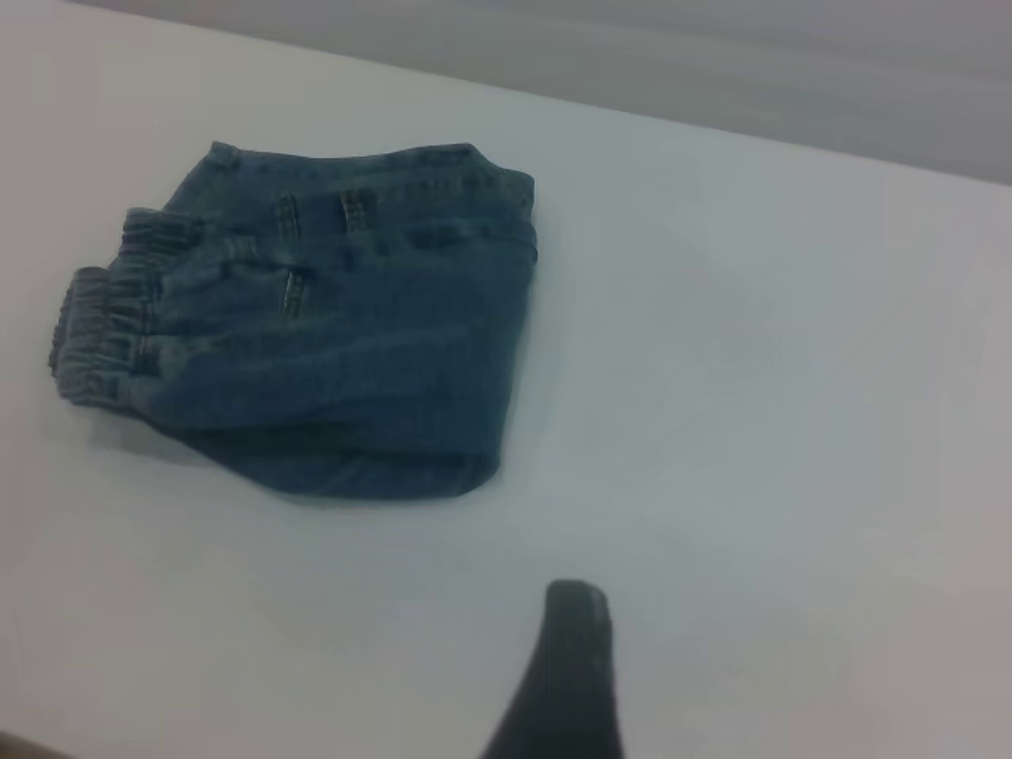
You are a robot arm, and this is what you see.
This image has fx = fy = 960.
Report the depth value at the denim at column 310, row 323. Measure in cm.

About 58.1 centimeters from the camera.

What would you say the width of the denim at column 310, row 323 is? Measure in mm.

It's about 266 millimeters across.

